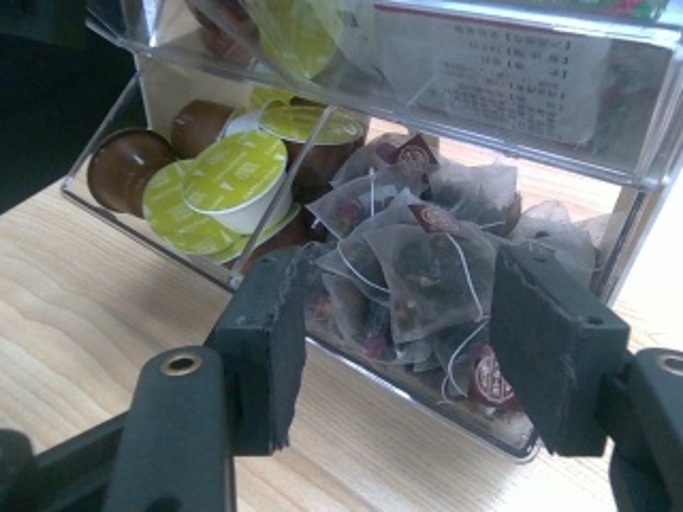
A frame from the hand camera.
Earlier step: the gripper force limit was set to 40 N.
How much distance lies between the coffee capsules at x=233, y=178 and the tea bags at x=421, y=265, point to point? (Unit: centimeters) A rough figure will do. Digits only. 10
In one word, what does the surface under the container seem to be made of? Wood
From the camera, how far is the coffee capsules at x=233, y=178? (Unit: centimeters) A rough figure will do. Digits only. 21
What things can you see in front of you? I can see a clear organizer holding coffee capsules and tea bags, a light tabletop, and my two dark gripper fingers.
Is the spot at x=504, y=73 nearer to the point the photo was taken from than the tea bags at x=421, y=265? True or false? true
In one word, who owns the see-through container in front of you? Unknown
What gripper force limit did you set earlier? I set the gripper force limit to 40 N.
